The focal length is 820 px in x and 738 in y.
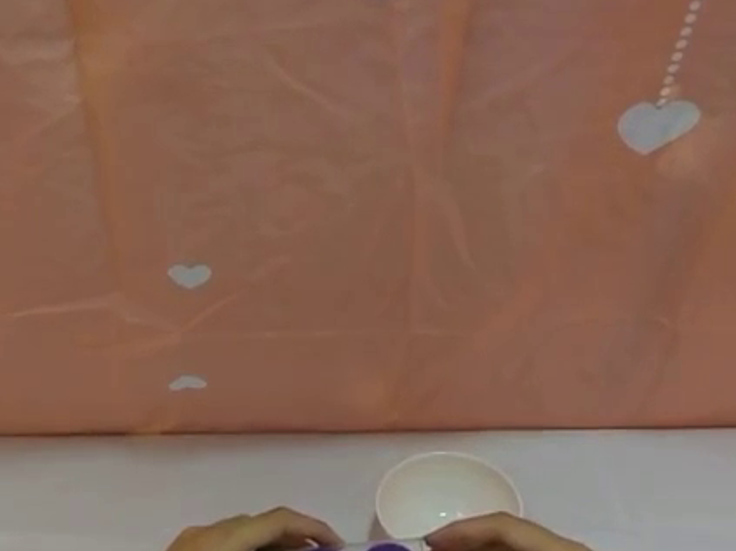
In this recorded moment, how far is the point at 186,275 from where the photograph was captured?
0.613 m

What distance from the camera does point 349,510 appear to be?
0.738 metres

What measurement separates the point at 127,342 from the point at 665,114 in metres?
0.451

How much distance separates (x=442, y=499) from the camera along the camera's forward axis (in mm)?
663

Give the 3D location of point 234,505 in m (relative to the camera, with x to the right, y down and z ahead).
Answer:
(-0.116, 0.220, 0.740)

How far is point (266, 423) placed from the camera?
2.572 feet

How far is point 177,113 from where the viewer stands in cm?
51.5

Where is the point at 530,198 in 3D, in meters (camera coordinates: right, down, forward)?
(0.117, -0.062, 0.591)

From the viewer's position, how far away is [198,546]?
0.508 metres

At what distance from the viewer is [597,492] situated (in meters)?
0.733

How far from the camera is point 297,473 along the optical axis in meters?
0.772

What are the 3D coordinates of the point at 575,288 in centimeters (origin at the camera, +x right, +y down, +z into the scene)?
(16.8, 1.0, 67.4)

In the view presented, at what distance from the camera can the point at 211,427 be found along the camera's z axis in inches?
30.94
